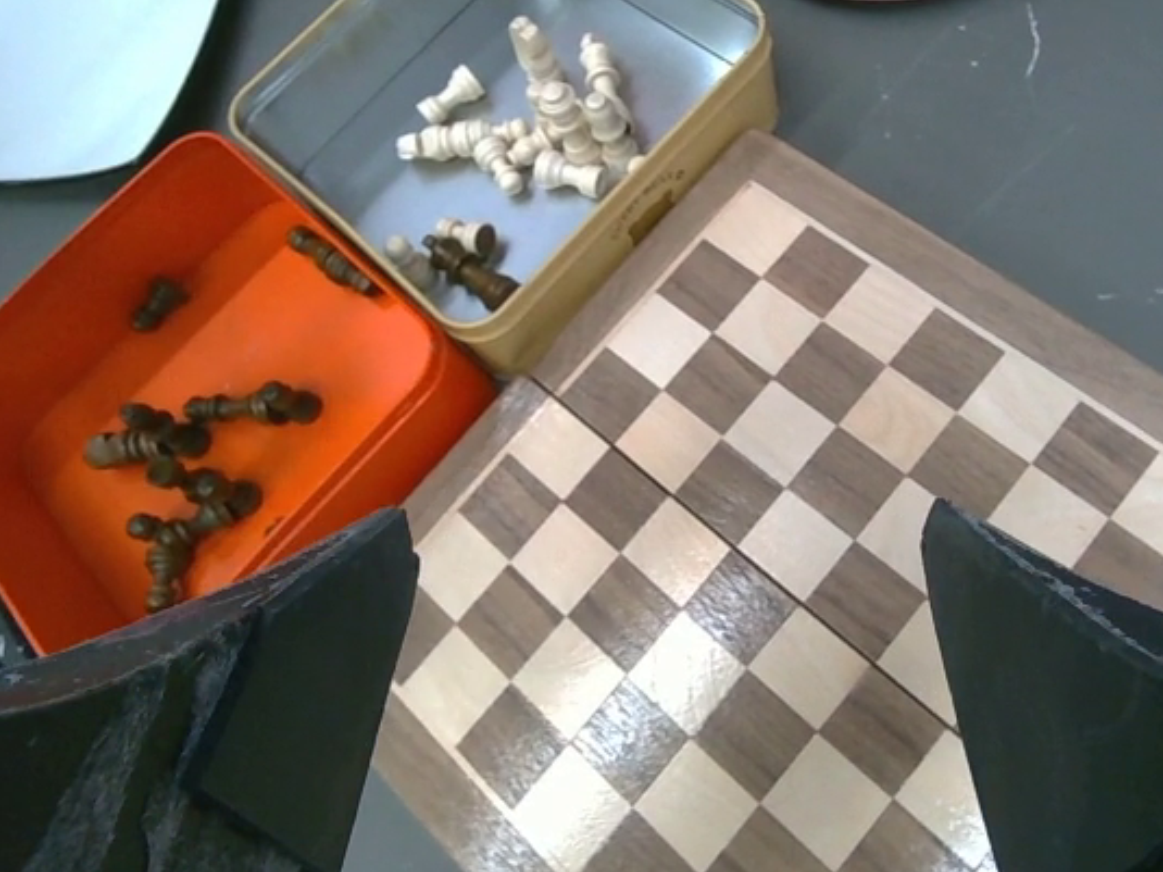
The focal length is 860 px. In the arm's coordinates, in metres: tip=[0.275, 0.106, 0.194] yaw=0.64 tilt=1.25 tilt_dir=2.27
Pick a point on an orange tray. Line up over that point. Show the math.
Orange tray: pixel (201, 218)
Going straight down, the gripper lands at: (747, 638)
Offset right in the image ~ -0.260 m
Offset up in the image ~ 0.201 m
Image right, in the arm's axes = (cos(yaw), sin(yaw)) = (cos(0.64), sin(0.64)) = (0.802, 0.597)
Image up, in the arm's axes = (-sin(yaw), cos(yaw)) = (-0.597, 0.802)
Move = offset right * image right + offset up * image up = -0.260 * (0.802, 0.597) + 0.201 * (-0.597, 0.802) = (-0.329, 0.006) m
Goal = tip + move = (0.275, 0.106) + (-0.329, 0.006) = (-0.054, 0.112) m
Distance to move = sqrt((-0.329)**2 + 0.006**2) = 0.329 m
Lined up already (within 0.02 m)? 0.329 >= 0.02, so no
